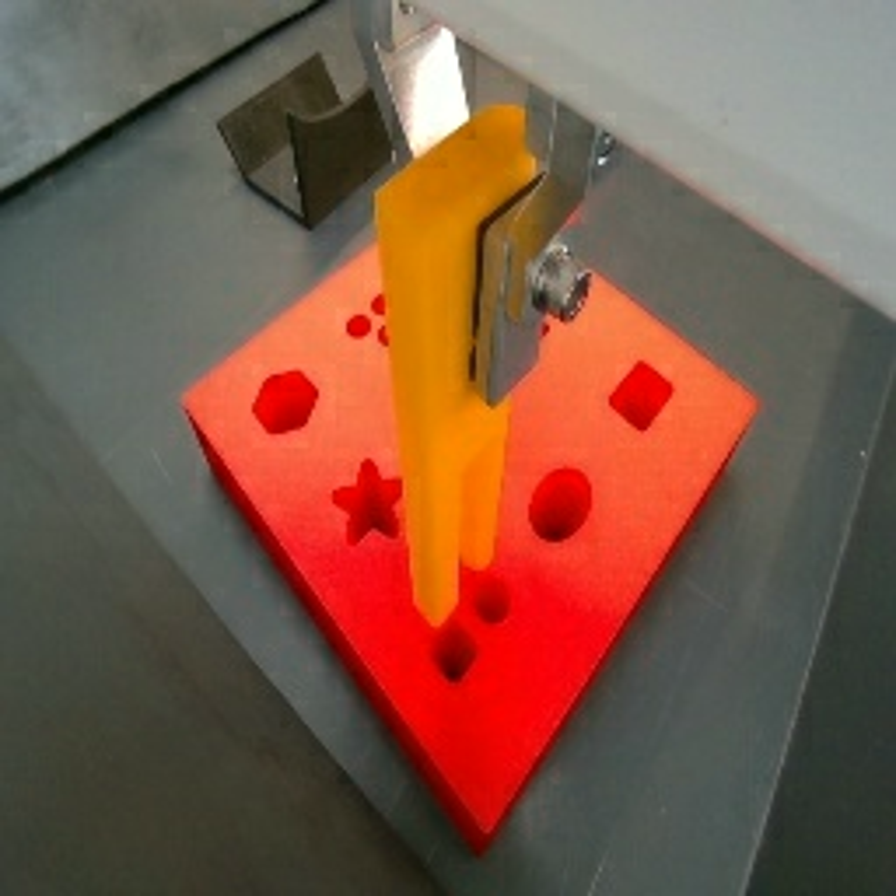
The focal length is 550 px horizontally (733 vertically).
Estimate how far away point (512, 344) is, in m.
0.130
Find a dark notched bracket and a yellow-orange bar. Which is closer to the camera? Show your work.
Dark notched bracket: at (302, 148), depth ~ 40.9 cm
Yellow-orange bar: at (432, 211), depth ~ 10.7 cm
Depths: 10.7 < 40.9
Closer to the camera: yellow-orange bar
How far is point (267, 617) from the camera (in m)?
0.296
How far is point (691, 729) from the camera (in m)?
0.270
